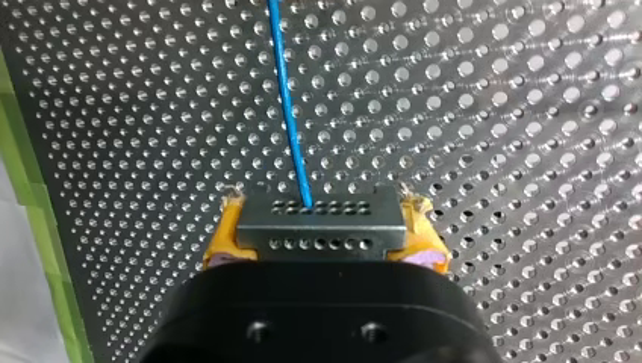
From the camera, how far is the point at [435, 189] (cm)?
32.1
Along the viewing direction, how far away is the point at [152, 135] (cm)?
39.7
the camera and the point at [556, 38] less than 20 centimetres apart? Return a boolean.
false
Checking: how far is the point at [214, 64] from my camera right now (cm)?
35.4
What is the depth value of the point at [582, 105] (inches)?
10.7
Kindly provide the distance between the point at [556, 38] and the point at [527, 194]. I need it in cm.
9.6
